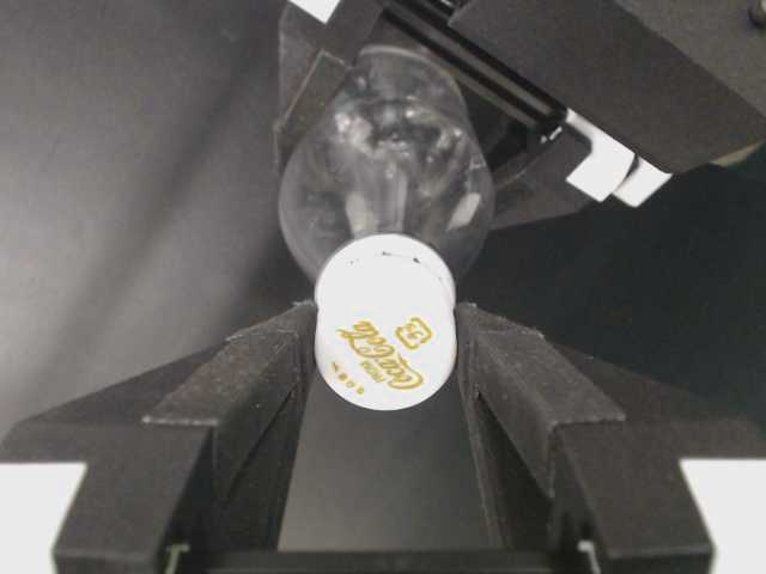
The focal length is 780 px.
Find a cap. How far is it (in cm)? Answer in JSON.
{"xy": [384, 293], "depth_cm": 15.9}
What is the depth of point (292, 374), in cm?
13.7
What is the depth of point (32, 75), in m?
0.32
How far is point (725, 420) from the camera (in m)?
0.09
